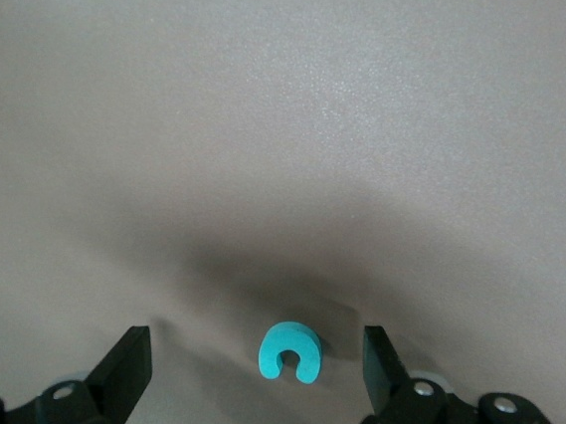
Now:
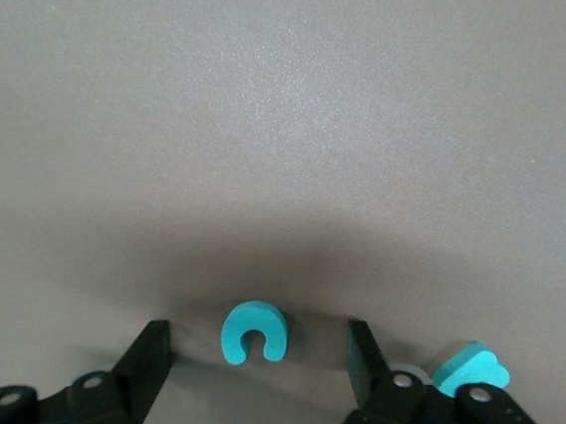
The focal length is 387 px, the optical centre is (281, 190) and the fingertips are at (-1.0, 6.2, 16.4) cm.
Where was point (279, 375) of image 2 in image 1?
[307, 398]
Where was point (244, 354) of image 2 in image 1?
[278, 370]
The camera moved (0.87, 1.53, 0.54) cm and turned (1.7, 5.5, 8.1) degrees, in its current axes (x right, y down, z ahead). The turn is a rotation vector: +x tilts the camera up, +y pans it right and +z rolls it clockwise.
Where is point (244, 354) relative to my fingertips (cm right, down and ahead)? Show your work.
Same point in image 1: (278, 370)
Lens distortion: small
Corrected for the turn = (278, 370) rotated by (-1.7, -5.5, -8.1) degrees = (267, 386)
Disparity in y = 386 − 354 = 32 px
Pixels from centre = 386 − 190 = 196 px
Depth = (focal length × move down − pixels from centre × move ahead) ÷ disparity = (387 × 1.53 − 196 × 0.54) ÷ 32 = (592.11 − 105.84) ÷ 32 = 486.27 ÷ 32 = 15.2 cm
Right of the camera = (x − centre x) × depth ÷ focal length = (244 − 281) × 15.2 ÷ 387 = -1.5 cm
Down from the camera = (y − centre y) × depth ÷ focal length = (354 − 190) × 15.2 ÷ 387 = 6.4 cm
Offset = (right, down, depth) − fingertips = (-1.5, 6.4, 15.2) − (-1.0, 6.2, 16.4) = (-0.5, 0.2, -1.2) cm
Is that point where the fingertips would close? yes
